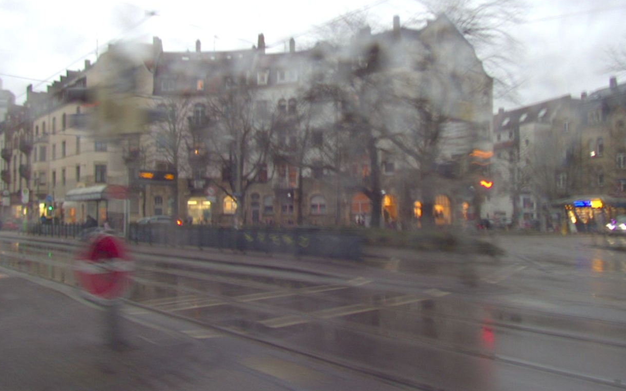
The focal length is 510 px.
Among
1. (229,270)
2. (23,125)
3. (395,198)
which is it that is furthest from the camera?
(23,125)

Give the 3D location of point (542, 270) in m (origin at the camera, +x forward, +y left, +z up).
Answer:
(15.94, -6.95, -2.23)

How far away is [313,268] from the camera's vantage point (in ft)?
47.3

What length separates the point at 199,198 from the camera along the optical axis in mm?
57528

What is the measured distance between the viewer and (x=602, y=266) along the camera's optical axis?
25.3 metres

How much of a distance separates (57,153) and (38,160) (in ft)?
15.6

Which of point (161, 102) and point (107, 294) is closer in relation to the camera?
point (107, 294)

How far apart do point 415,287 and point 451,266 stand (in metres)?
7.80

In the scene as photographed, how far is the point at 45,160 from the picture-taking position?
6614 centimetres

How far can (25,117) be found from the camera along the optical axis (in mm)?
74524

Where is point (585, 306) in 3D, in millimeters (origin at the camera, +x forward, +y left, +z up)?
(8820, -4555, -1812)

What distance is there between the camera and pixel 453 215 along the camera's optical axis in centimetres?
5065

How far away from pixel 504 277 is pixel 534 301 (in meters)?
0.98

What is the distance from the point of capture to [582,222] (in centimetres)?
4759

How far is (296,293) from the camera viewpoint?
1573cm

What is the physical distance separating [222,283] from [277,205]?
4387cm

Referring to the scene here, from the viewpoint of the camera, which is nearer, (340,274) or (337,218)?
(340,274)

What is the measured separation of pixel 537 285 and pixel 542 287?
28 centimetres

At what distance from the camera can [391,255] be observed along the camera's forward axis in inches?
890

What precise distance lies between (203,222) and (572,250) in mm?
40371

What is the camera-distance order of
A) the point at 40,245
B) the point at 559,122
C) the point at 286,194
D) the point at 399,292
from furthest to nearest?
1. the point at 559,122
2. the point at 286,194
3. the point at 40,245
4. the point at 399,292

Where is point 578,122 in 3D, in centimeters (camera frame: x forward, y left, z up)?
(6898, -3453, 931)
